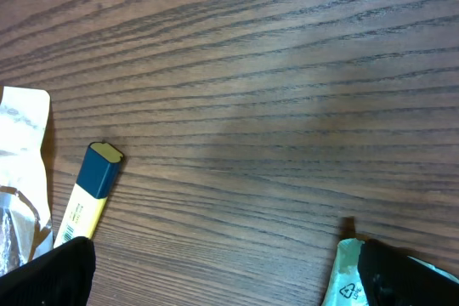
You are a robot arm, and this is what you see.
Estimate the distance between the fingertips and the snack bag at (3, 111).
21.3 cm

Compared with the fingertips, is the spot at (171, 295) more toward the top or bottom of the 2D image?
bottom

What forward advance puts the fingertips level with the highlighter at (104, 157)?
9.1 cm

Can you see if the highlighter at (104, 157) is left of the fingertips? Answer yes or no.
yes

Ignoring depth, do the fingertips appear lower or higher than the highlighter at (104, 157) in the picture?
lower

